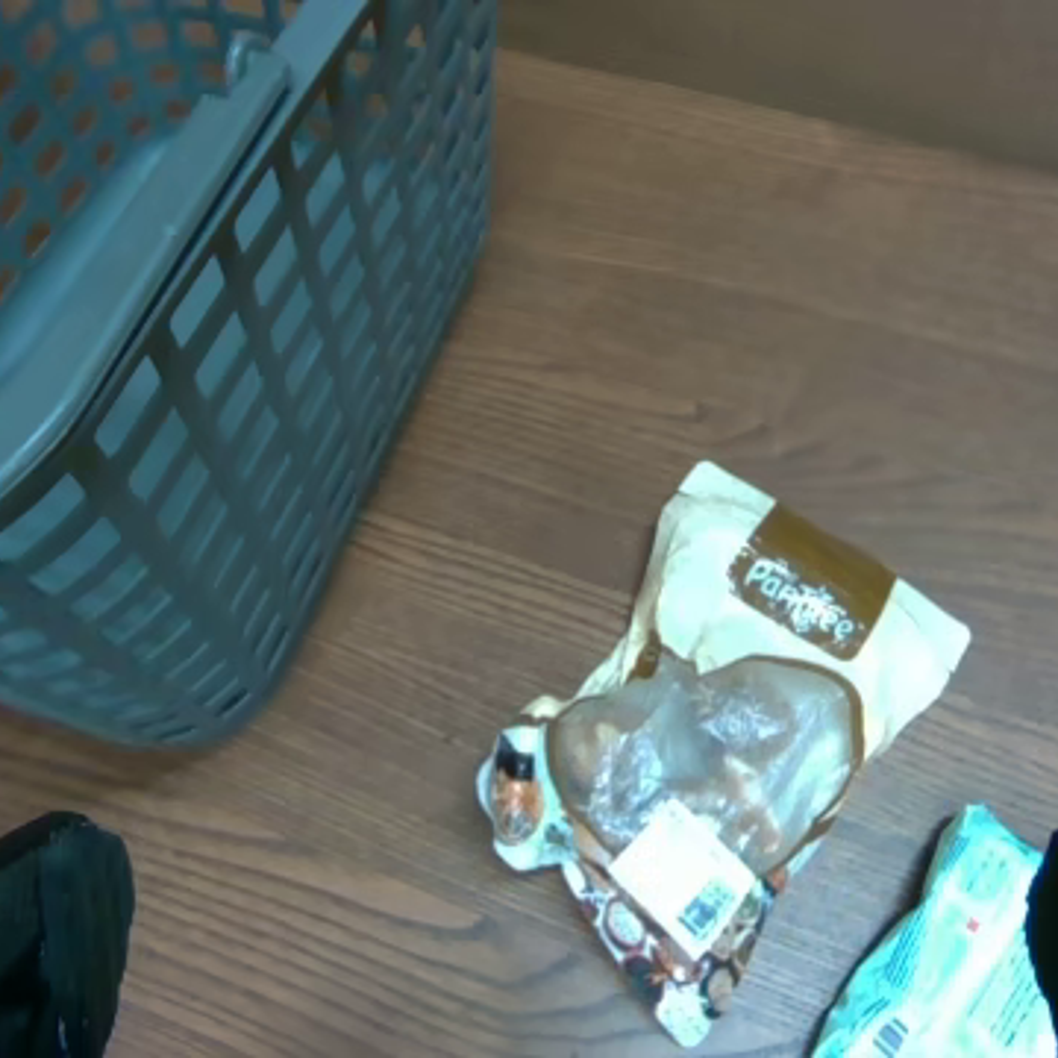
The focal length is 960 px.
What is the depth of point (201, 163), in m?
0.244
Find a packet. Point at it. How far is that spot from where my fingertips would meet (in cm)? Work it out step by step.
Where the fingertips would meet: at (561, 869), depth: about 9.5 cm
Packet: at (662, 783), depth: about 38.6 cm
Forward = object depth - fingertip depth = 38.6 - 9.5 = 29.1 cm
Right of the fingertips: about 3.8 cm
Down from the fingertips: about 6.8 cm
Distance = sqrt(forward^2 + right^2 + down^2) = sqrt(29.1^2 + 3.8^2 + 6.8^2) = 30.1 cm
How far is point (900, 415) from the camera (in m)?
0.519
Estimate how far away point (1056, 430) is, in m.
0.514
